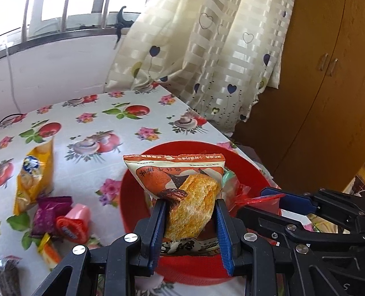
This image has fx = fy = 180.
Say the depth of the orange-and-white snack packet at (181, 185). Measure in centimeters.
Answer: 10.8 centimeters.
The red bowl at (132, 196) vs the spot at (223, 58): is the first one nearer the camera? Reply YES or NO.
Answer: YES.
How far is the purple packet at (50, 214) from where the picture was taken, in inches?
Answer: 6.2 inches.
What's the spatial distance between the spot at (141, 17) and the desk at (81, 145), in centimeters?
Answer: 42.2 centimeters.
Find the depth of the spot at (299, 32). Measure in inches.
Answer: 23.4 inches.
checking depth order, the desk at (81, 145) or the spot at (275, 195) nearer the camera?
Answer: The spot at (275, 195).
